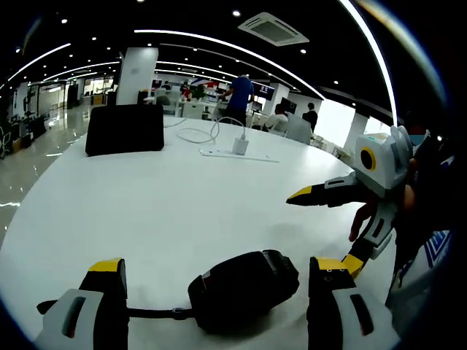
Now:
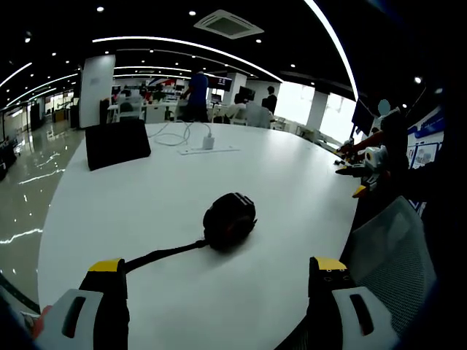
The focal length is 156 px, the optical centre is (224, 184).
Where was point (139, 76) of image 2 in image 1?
[182, 74]
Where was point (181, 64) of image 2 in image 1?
[224, 67]
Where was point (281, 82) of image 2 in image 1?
[322, 99]
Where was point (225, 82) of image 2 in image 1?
[268, 90]
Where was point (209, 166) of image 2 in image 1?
[234, 175]
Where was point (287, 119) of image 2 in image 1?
[325, 139]
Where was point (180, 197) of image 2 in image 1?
[178, 214]
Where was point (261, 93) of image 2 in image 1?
[302, 108]
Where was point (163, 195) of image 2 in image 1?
[156, 207]
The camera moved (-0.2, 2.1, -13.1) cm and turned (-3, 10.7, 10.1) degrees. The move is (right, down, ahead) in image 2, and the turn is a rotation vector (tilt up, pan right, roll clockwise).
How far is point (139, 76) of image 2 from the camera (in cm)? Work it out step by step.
Match in image 1: (182, 74)
Lens distortion: too large to triangulate
Depth by eye: about 459.8 cm
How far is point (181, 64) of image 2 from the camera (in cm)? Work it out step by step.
Match in image 1: (224, 67)
Lens distortion: too large to triangulate
Depth by eye: about 486.9 cm
